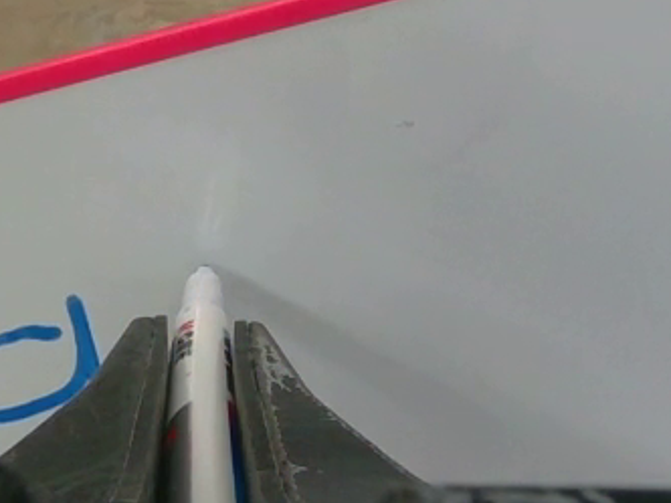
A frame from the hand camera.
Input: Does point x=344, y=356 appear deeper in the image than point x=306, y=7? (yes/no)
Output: yes
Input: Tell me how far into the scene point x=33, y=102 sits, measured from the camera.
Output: 17.1 centimeters.
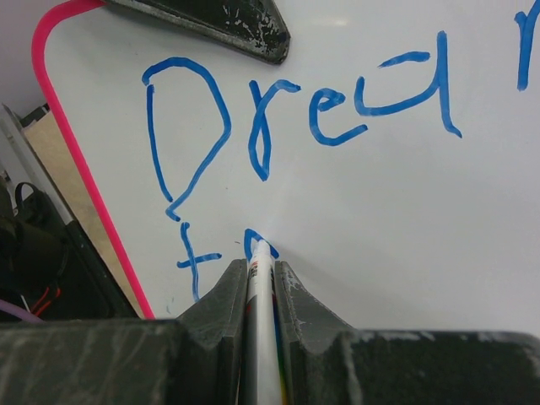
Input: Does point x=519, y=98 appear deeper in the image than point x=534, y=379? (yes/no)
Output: yes
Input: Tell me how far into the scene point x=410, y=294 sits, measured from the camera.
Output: 18.5 centimeters.
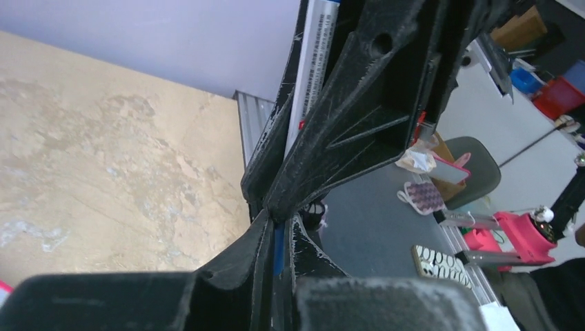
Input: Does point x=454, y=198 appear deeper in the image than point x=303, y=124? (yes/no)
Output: yes
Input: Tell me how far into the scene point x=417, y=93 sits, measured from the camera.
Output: 12.4 centimeters.
